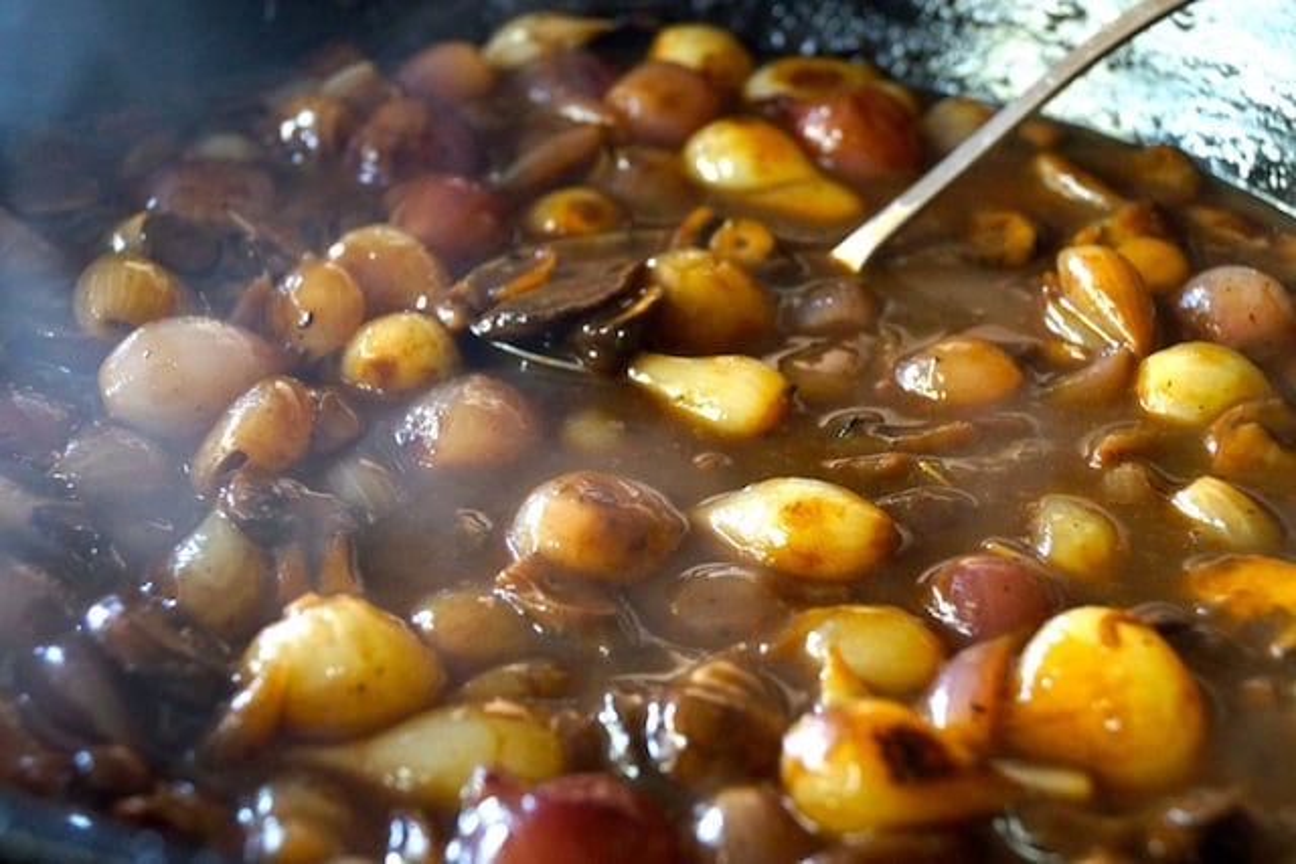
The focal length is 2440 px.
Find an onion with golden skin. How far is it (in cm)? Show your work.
Location: (883, 771)
Opposite edges: (782, 753), (1019, 794)
Span in the image = sqrt((1019 - 782)**2 + (794 - 753)**2) = 241 px
Real span ~ 3.9 cm
Depth = focal length * real span / span in the image = 2440 * 3.9 / 241 = 39.5 cm
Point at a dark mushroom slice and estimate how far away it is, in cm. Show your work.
Location: (563, 300)
Opposite edges: (442, 314), (661, 292)
Span in the image = sqrt((661 - 442)**2 + (314 - 292)**2) = 220 px
Real span ~ 4.7 cm
Depth = focal length * real span / span in the image = 2440 * 4.7 / 220 = 52.1 cm
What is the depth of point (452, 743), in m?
0.41
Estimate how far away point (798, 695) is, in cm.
42.9
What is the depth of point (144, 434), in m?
0.48
